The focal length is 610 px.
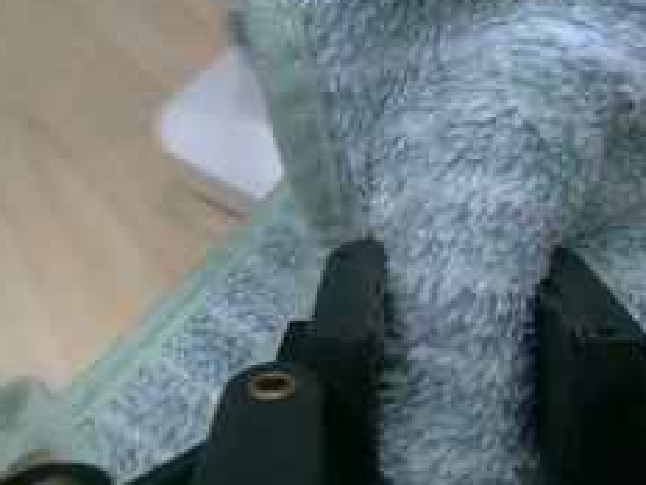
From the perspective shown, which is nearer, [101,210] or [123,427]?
[123,427]

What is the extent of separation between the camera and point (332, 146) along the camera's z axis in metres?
0.093

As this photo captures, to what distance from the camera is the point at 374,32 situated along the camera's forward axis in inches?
3.51

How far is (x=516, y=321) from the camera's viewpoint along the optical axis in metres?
0.080

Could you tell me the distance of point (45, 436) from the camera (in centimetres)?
11.4

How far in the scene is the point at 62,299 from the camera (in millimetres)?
155

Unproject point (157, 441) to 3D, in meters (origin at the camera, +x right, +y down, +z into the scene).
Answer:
(-0.027, 0.034, 0.106)

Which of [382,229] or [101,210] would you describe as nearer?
[382,229]

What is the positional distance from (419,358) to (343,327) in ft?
0.050

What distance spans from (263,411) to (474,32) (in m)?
0.065

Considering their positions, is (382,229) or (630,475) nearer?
(630,475)

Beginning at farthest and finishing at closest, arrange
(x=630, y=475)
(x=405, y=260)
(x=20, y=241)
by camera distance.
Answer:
(x=20, y=241) > (x=405, y=260) > (x=630, y=475)

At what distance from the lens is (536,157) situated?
0.274 ft

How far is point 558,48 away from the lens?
0.086 metres

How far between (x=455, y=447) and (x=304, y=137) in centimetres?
4.9

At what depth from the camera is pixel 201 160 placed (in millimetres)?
167

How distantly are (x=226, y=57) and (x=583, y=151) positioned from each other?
13.3 cm

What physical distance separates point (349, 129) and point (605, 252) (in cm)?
5.2

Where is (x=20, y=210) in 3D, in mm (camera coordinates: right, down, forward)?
(-81, -9, 175)

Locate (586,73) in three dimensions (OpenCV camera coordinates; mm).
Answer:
(39, -25, 85)

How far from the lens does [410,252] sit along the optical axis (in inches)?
3.42

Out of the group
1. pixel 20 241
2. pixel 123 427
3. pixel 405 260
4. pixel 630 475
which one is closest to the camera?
pixel 630 475
